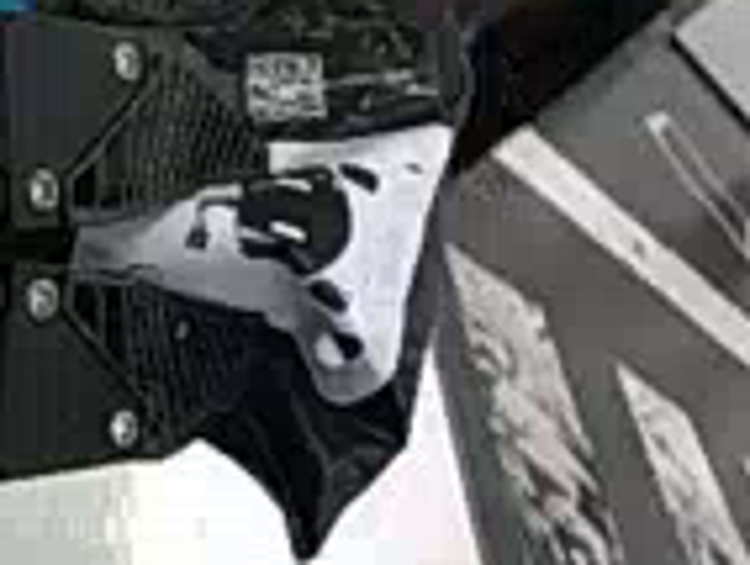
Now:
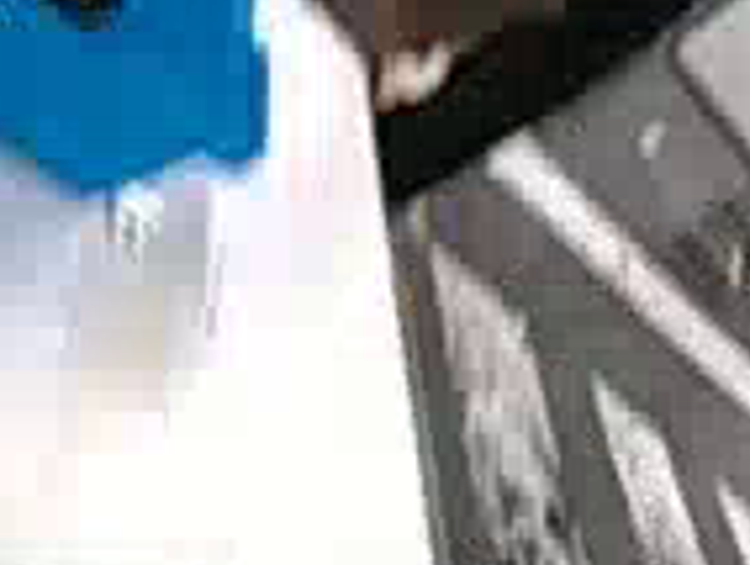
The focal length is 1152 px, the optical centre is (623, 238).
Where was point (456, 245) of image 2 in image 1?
[468, 244]
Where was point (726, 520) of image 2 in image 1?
out of view
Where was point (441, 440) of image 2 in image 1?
[469, 431]
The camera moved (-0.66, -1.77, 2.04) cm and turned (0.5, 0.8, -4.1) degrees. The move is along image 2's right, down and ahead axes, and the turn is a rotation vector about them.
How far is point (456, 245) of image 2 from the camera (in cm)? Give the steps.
Same point in image 1: (468, 244)
Lens distortion: small
Corrected for the turn = (468, 244) rotated by (-0.5, -0.8, 4.1) degrees = (451, 242)
Parallax in x = 451 - 456 = -5 px, too small to triangulate
Estimated depth ≈ 314.7 cm
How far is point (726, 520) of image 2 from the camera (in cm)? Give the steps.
Same point in image 1: out of view, so can't triangulate
Estimated depth ≈ 362.5 cm
